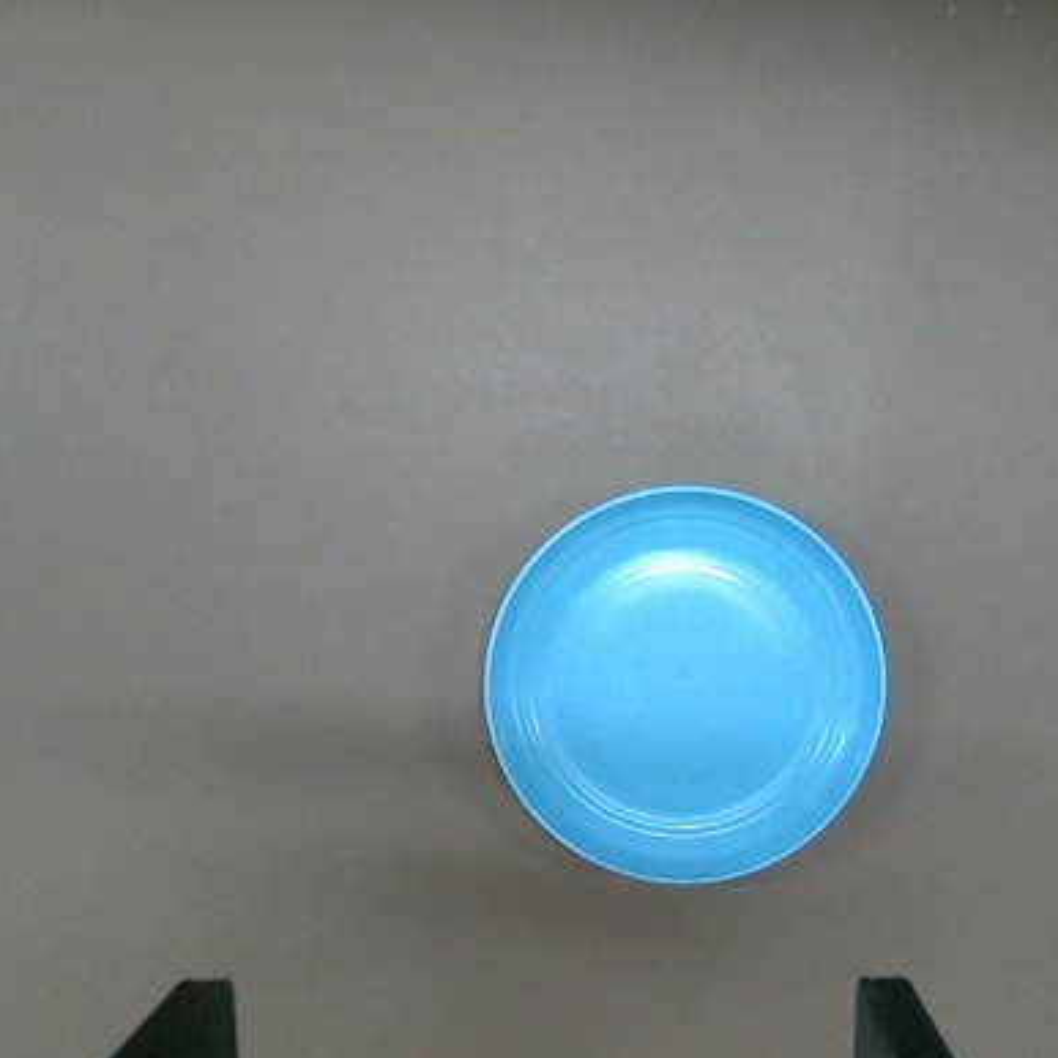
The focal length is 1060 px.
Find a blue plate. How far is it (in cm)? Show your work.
Location: (682, 657)
Edge pixels: (485, 684), (884, 684)
Span in pixels = 884 - 485 = 399 px
Physical span ≈ 19.7 cm
Depth = focal length × physical span / span in pixels = 1060 × 19.7 / 399 = 52.3 cm
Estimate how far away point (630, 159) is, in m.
0.526
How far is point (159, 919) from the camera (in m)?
0.548
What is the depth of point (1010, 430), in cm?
54.0
